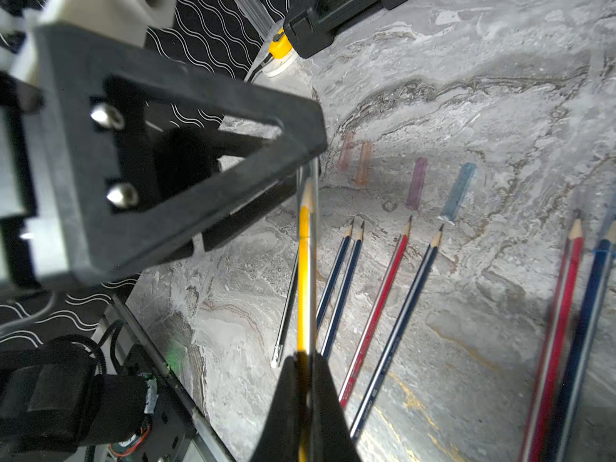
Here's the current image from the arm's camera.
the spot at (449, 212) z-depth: 0.207m
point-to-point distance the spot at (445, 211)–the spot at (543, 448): 0.142m
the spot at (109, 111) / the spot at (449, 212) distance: 0.218m
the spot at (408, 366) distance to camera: 0.182m
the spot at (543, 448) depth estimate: 0.131m
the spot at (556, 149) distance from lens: 0.180m
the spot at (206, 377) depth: 0.296m
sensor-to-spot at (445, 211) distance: 0.210m
